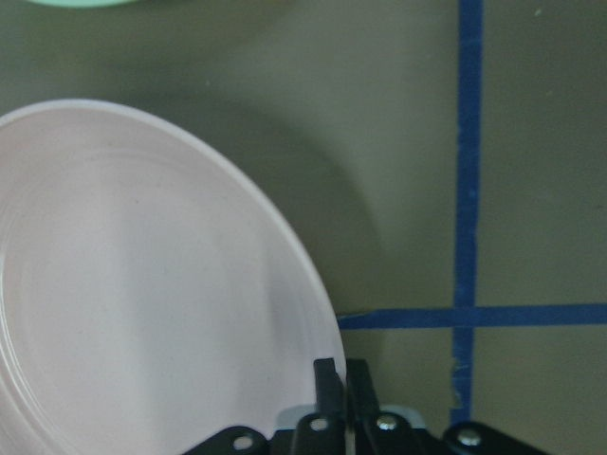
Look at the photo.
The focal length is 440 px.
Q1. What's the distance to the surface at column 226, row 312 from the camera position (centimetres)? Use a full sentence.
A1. From where the picture was taken, the surface at column 226, row 312 is about 18.8 cm away.

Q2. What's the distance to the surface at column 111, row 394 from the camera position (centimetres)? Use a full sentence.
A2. From where the picture was taken, the surface at column 111, row 394 is about 20.6 cm away.

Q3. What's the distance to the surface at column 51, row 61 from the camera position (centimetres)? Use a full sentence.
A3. From where the picture was taken, the surface at column 51, row 61 is about 20.2 cm away.

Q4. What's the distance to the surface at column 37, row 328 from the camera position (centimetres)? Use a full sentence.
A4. From where the picture was taken, the surface at column 37, row 328 is about 20.8 cm away.

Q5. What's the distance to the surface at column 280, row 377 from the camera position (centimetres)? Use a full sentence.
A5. From where the picture was taken, the surface at column 280, row 377 is about 17.9 cm away.

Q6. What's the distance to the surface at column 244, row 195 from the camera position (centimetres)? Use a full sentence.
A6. From where the picture was taken, the surface at column 244, row 195 is about 17.2 cm away.

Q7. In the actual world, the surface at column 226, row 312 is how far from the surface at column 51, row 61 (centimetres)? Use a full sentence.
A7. Taking depth into account, the surface at column 226, row 312 and the surface at column 51, row 61 are 14.1 cm apart.

